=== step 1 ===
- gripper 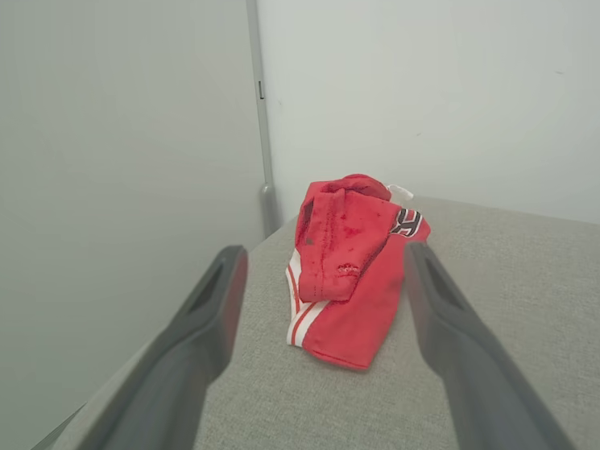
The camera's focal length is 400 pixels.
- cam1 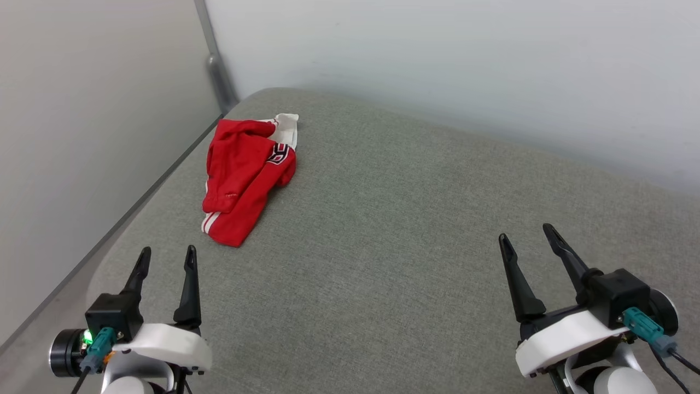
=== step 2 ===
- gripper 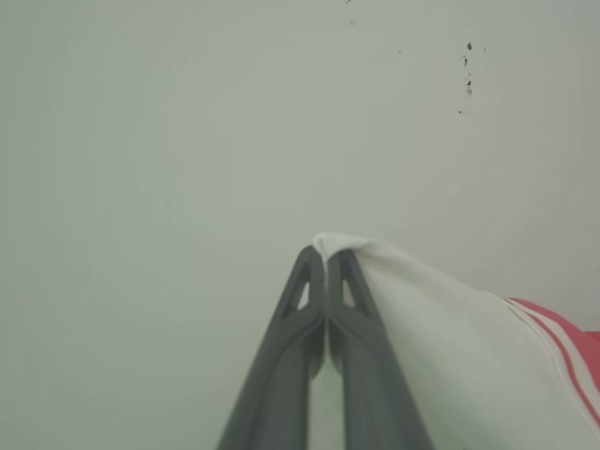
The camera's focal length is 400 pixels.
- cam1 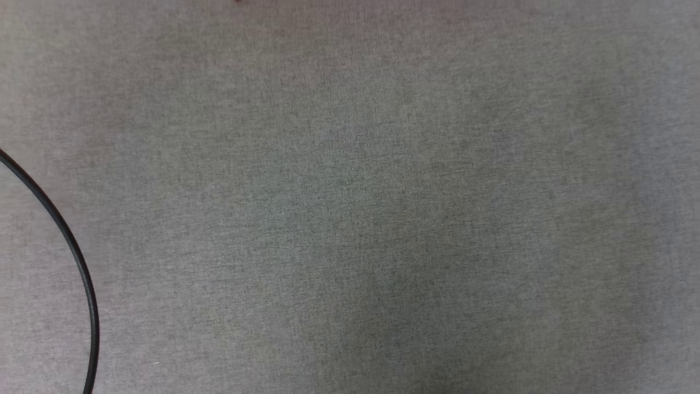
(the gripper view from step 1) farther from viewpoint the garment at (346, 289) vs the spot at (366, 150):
the spot at (366, 150)
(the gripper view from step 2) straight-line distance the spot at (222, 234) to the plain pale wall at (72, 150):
124mm
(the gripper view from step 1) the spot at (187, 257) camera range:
730mm
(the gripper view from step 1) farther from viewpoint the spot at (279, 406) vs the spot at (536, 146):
the spot at (536, 146)
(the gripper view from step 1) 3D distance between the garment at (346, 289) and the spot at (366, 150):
529mm
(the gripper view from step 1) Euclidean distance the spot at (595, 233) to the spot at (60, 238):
646mm
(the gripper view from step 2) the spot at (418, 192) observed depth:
292mm
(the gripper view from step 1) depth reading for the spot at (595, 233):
405mm
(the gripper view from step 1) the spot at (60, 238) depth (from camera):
525mm
